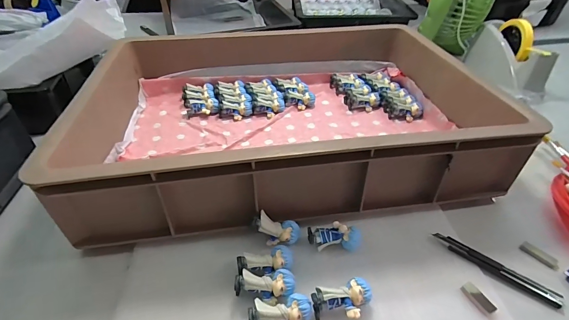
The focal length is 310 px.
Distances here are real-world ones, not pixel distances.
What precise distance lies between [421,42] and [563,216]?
1.149 ft

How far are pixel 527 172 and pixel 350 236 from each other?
1.145ft

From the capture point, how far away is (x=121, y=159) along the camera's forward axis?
47.5cm

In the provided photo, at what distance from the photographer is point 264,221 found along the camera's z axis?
0.362 meters

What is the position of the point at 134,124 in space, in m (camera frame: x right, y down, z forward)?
(-0.270, -0.065, 0.559)

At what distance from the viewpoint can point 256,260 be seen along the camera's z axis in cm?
34.0

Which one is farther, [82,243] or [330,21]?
[330,21]

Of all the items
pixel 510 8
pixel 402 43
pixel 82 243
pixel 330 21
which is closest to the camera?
pixel 82 243

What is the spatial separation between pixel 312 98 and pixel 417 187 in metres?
0.293

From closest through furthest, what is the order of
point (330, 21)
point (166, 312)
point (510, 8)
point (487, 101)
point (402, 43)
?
1. point (166, 312)
2. point (487, 101)
3. point (402, 43)
4. point (330, 21)
5. point (510, 8)

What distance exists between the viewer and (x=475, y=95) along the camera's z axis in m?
0.454

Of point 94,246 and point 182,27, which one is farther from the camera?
point 182,27

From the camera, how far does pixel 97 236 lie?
38.2 centimetres

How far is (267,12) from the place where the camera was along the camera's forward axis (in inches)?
40.50

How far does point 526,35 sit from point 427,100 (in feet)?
0.954

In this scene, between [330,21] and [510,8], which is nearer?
[330,21]

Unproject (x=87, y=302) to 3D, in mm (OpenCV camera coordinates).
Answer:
(-214, 154, 337)

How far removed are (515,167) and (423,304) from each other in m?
0.224

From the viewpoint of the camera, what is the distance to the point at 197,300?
0.339 m

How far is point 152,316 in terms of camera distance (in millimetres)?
327

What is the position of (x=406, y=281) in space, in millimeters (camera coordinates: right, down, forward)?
(140, 140, 357)

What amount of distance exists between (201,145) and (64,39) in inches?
10.53

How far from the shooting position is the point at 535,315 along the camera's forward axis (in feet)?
1.064
